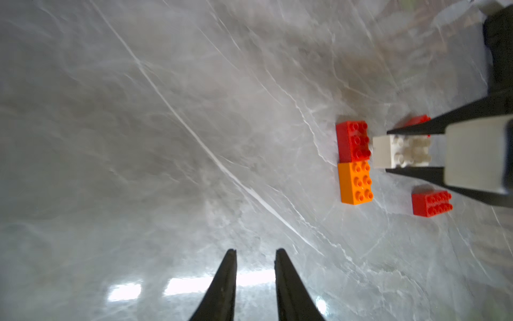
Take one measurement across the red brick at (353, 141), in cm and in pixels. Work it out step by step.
True size ≈ 4.6 cm
Opposite edges: (351, 121), (355, 161)
Size in pixels = sqrt((355 - 351)^2 + (161 - 121)^2) = 40 px
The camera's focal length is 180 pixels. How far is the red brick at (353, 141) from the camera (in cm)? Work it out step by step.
Depth = focal length * true size / size in pixels = 180 * 4.6 / 40 = 20.7 cm
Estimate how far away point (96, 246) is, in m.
0.138
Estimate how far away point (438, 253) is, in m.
0.306
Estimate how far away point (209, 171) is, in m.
0.174
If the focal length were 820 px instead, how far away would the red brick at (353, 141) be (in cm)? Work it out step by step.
Depth = focal length * true size / size in pixels = 820 * 4.6 / 40 = 94.3 cm
